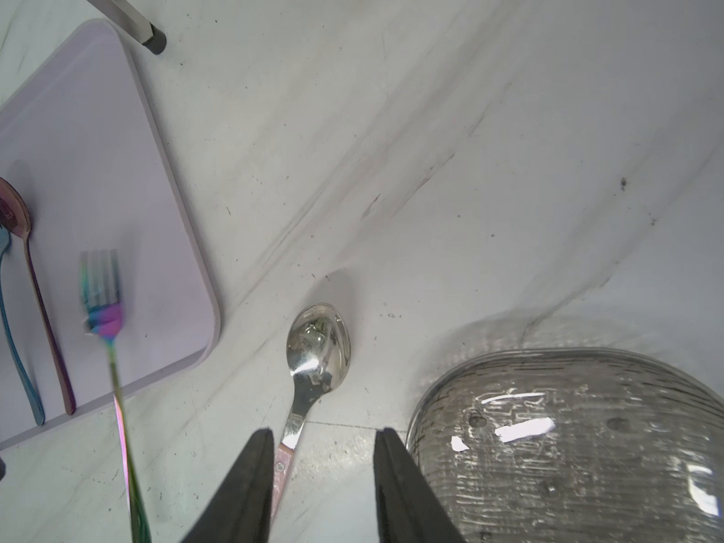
The point at (362, 355) lies at roughly 7.5 inches from the camera.
The 3D distance between the point at (119, 473) and the point at (465, 179) comes to 13.1 inches.
From where the picture was taken, the point at (179, 360) is about 8.5 inches away.
The segment joining the point at (259, 472) and the point at (362, 355) has a length of 4.7 inches.
Relative to the camera, the point at (465, 179) is deeper than the point at (259, 472) by 4.1 inches.
